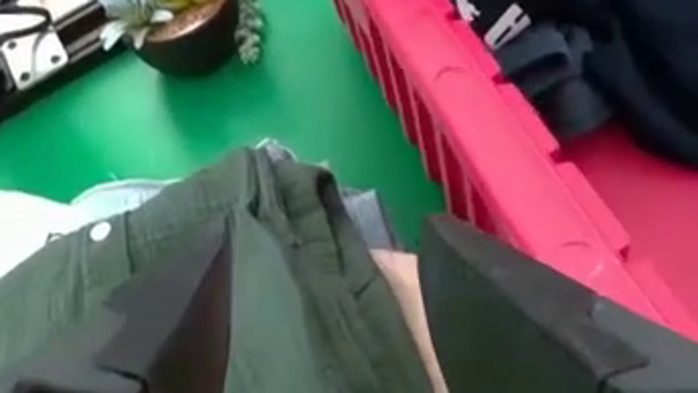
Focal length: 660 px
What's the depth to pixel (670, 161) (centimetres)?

roughly 38.6 cm

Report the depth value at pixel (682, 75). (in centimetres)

roughly 35.7 cm

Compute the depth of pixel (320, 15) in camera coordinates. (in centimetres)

roughly 53.5 cm

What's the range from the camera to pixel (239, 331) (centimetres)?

roughly 27.2 cm

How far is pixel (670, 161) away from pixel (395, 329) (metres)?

roughly 0.202 m

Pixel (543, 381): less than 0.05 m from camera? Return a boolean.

false

